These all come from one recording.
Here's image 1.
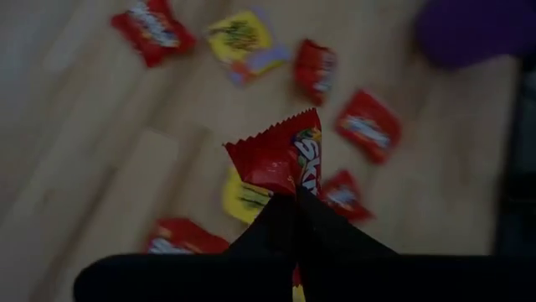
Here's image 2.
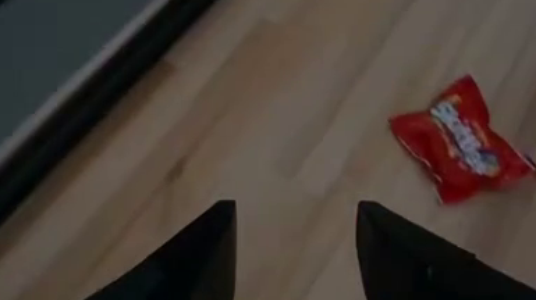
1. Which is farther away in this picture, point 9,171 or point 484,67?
The farther one is point 484,67.
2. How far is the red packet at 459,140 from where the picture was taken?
Close to 0.306 meters.
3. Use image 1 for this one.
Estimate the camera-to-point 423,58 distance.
About 0.394 meters.
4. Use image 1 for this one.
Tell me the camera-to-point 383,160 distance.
The depth is 0.337 meters.
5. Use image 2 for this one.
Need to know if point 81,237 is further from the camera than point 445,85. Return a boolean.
False
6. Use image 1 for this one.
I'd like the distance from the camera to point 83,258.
I'd say 0.254 meters.
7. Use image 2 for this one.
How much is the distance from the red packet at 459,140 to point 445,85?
Approximately 0.056 meters.
